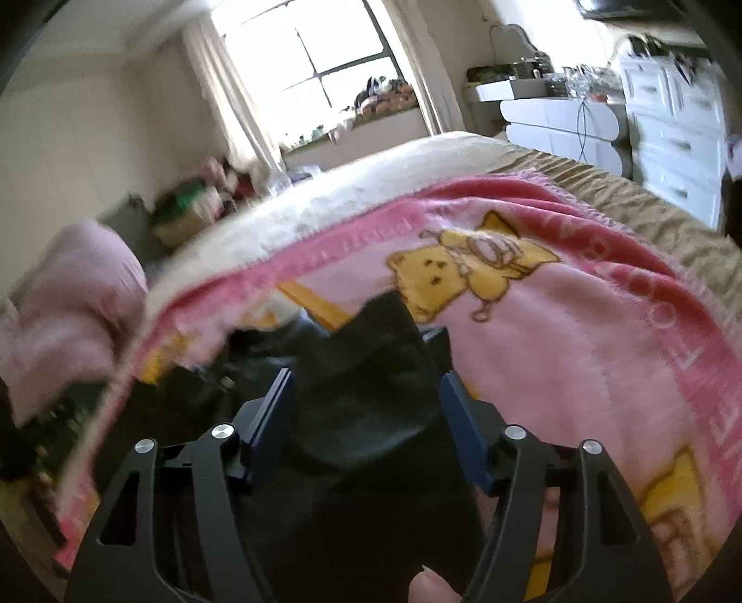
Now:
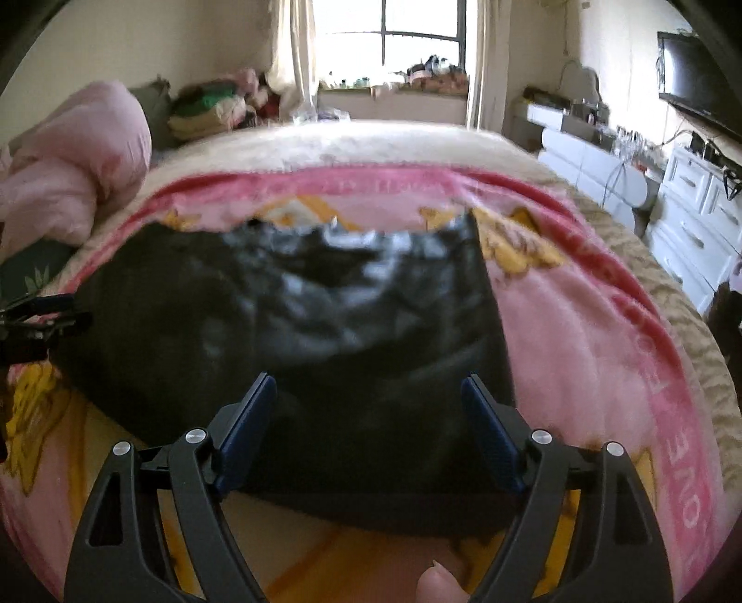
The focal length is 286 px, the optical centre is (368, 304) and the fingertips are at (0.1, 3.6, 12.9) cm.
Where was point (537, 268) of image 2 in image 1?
[519, 280]
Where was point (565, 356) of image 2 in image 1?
[565, 383]
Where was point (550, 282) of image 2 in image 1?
[536, 292]
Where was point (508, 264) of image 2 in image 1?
[485, 289]
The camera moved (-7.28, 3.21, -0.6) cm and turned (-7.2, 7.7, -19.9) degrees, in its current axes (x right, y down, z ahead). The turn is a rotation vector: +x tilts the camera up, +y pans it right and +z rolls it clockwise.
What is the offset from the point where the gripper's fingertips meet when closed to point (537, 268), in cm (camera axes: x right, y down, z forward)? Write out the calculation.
In image 1: (519, 280)
Lens distortion: too large to triangulate
Depth by eye ≈ 29.2 cm
Right of the camera ≈ 19.9 cm
Down from the camera ≈ -4.2 cm
Offset = (right, down, depth) - fingertips = (19.9, -4.2, 29.2) - (0.1, 3.6, 12.9) = (19.8, -7.8, 16.3) cm
Between the fingers? no
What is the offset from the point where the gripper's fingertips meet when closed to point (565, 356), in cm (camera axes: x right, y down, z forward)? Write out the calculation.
In image 1: (565, 383)
Lens distortion: too large to triangulate
Depth by eye ≈ 20.0 cm
Right of the camera ≈ 16.9 cm
Down from the camera ≈ 4.5 cm
Offset = (right, down, depth) - fingertips = (16.9, 4.5, 20.0) - (0.1, 3.6, 12.9) = (16.8, 0.9, 7.1) cm
Between the fingers? no
